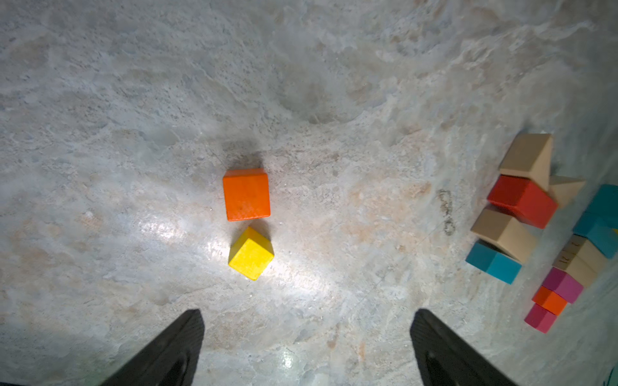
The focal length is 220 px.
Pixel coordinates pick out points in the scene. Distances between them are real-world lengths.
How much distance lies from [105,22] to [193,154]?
0.274ft

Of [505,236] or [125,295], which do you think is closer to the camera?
[125,295]

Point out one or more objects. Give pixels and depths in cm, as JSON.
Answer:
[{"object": "orange cube", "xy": [246, 193], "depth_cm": 14.4}, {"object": "yellow cube", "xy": [250, 252], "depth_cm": 16.0}]

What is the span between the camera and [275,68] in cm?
15.7

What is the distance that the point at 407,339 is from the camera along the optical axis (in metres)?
0.263

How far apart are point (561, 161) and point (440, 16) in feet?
0.772

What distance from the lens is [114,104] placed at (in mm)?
139

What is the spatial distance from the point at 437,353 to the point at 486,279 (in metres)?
0.276

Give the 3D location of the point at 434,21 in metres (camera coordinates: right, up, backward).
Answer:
(0.108, 0.137, -0.179)

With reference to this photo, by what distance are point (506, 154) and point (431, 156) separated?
9.8 cm

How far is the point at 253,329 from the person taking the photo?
0.674ft

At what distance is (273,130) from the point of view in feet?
0.548

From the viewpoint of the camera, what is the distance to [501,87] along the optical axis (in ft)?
0.697

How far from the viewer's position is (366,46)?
0.170 m

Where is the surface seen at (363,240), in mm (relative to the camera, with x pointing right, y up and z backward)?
(57, -40, -212)

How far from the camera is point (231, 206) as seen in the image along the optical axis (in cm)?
14.4

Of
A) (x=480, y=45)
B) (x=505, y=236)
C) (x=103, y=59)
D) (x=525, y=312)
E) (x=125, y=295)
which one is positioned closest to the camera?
(x=103, y=59)

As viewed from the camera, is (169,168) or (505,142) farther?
(505,142)
